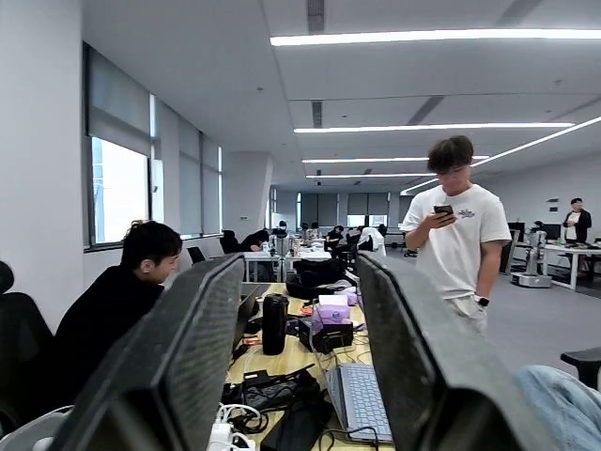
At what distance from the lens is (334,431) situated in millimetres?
654

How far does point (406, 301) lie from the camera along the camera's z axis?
0.067 m

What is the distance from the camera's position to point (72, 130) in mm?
1446

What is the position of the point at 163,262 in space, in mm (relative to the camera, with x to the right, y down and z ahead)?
(-512, 79, 1072)

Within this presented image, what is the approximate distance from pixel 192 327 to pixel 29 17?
1861 mm

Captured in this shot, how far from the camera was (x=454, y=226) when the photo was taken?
3.960 ft

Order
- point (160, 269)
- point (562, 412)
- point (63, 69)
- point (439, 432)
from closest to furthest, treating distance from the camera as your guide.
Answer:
point (439, 432) < point (562, 412) < point (160, 269) < point (63, 69)

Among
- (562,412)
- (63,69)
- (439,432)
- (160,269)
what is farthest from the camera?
(63,69)

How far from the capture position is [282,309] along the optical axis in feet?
3.436

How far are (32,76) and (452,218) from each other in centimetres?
188.3

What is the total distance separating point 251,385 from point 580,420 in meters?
0.814

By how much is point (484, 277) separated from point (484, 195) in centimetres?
34.0

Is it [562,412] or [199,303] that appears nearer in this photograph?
[199,303]

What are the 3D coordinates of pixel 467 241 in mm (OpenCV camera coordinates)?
(693, 2, 1188)

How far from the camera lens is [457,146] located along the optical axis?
1107 mm

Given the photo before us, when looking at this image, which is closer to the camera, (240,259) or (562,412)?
(240,259)

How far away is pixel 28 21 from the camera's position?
116.9 centimetres

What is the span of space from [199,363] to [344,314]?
1112 millimetres

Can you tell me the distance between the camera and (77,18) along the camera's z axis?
141.2 centimetres

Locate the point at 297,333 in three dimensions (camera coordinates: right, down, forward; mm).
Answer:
(-13, 392, 1221)

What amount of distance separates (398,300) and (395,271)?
1.1 centimetres

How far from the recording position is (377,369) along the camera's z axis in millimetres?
82

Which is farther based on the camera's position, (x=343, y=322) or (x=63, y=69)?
(x=63, y=69)
